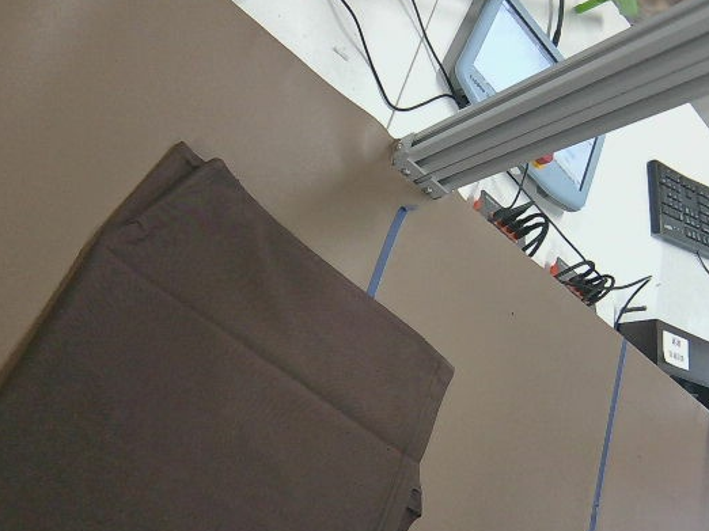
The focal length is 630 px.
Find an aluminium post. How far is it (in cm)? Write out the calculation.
Location: (610, 74)
Endpoints: (590, 47), (620, 127)
Size in the image = √((620 - 590)² + (127 - 47)²) = 85 px
Real size ≈ 6.4 cm
Depth = focal length × real size / size in the image = 630 × 6.4 / 85 = 47.4 cm
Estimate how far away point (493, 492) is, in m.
0.65
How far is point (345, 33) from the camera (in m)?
0.75
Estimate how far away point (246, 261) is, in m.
0.51
